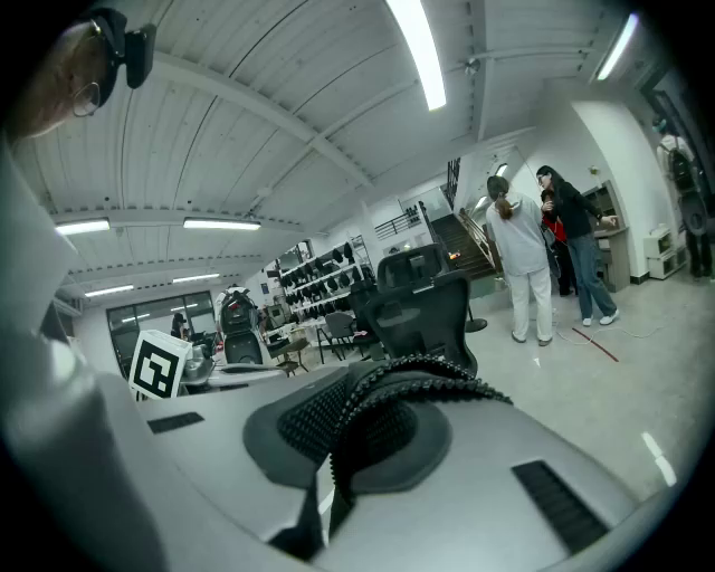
(1) Tell me the distance from the camera to point <368, 152>. A rough figure will do.
Solution: around 2.1 metres
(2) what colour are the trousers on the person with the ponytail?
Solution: their trousers are white.
(3) I need the depth offset of point <306, 206> relative to point <242, 202>, please. A rough figure will do.
Solution: around 0.9 metres
(4) What's the camera-distance offset of point <484, 342> beyond the chair @ <420, 301>? A rough figure will do.
Solution: around 1.0 metres
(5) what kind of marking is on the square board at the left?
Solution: a black and white square tag pattern
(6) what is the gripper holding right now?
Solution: nothing, it looks empty
